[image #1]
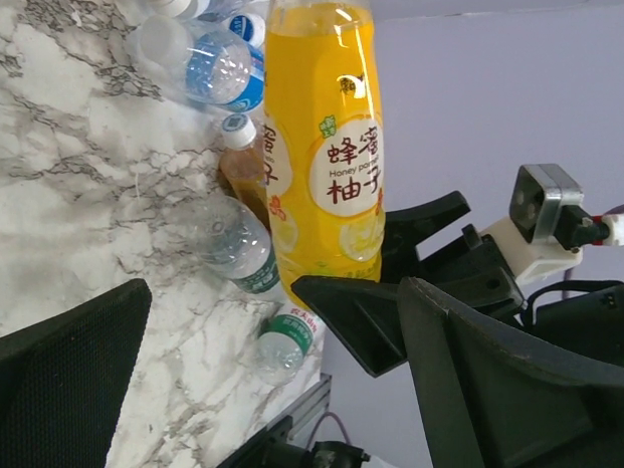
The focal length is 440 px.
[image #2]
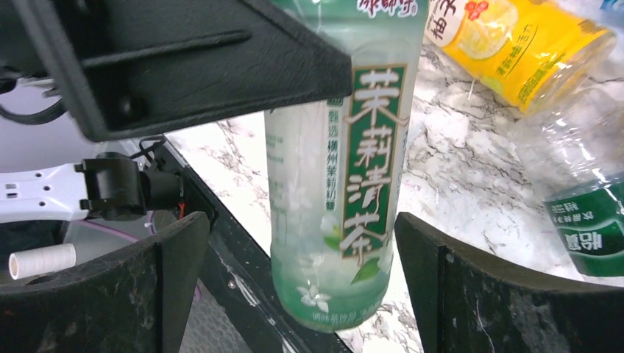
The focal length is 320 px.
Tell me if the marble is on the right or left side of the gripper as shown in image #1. Left.
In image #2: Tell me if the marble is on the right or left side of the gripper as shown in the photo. Right.
